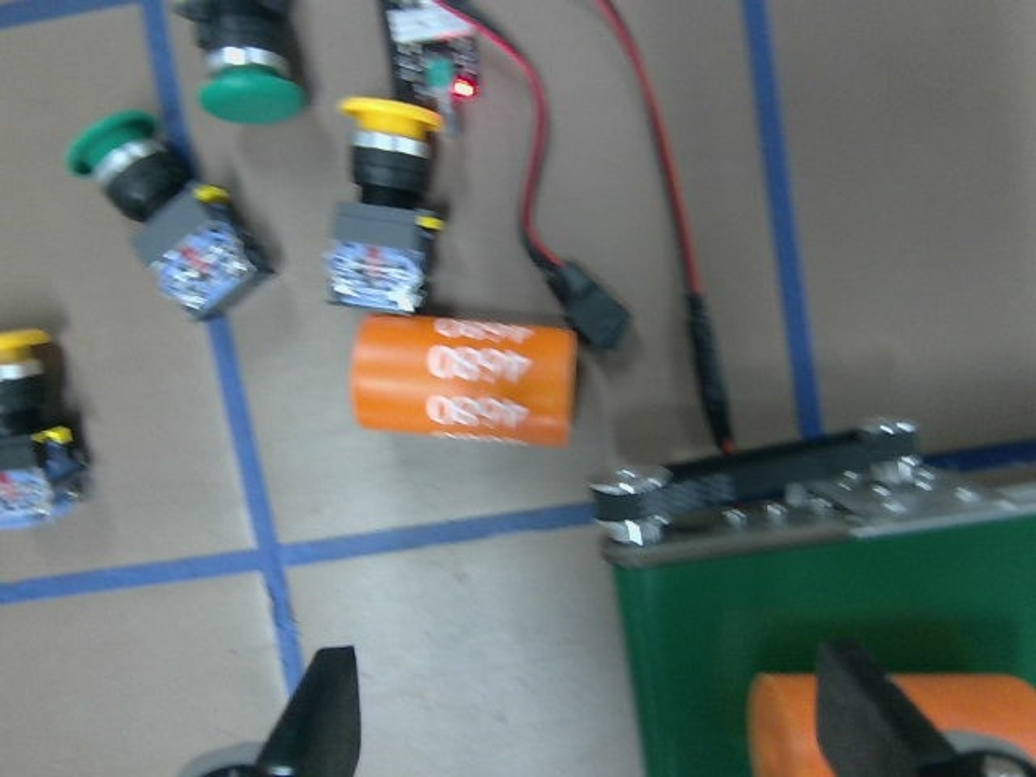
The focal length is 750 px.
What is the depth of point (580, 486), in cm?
32.1
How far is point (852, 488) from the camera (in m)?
0.270
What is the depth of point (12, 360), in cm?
29.8
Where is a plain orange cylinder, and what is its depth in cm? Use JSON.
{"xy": [988, 704], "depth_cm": 23.1}
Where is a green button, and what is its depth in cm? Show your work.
Position in the image: (246, 96)
Edge pixels: (199, 94), (303, 94)
Size in pixels = 303 - 199 = 104 px
Physical size ≈ 3.7 cm
Depth = focal length · physical size / size in pixels = 750 · 3.7 / 104 = 26.7 cm
